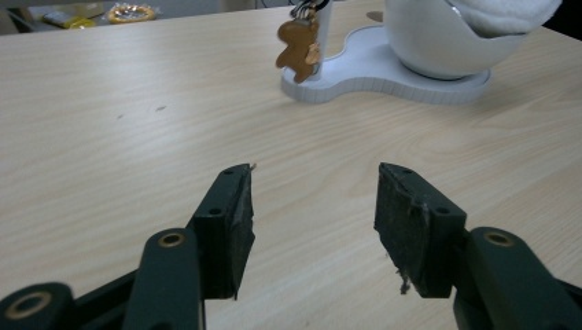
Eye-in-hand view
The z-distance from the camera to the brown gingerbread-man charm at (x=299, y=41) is 25.3 cm.
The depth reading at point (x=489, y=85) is 33.7 cm.
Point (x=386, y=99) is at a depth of 29.9 cm.
